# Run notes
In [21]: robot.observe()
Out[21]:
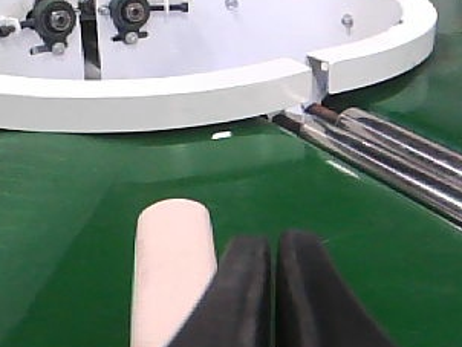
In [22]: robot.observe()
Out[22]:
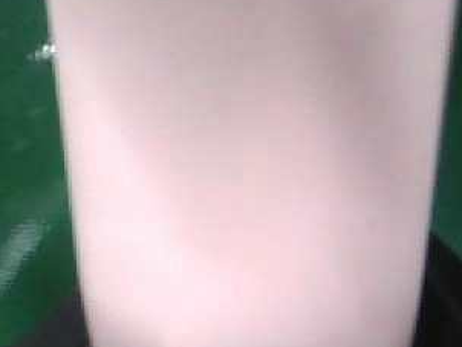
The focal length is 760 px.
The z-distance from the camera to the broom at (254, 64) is 7.6 centimetres.
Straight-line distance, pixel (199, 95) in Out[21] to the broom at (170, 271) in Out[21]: 29.3 centimetres.
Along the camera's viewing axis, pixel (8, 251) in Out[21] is 47.8 centimetres out.
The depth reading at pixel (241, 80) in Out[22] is 7.7 centimetres.
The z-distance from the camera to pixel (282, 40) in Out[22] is 7.5 centimetres.
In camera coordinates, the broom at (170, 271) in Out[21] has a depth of 35.3 centimetres.
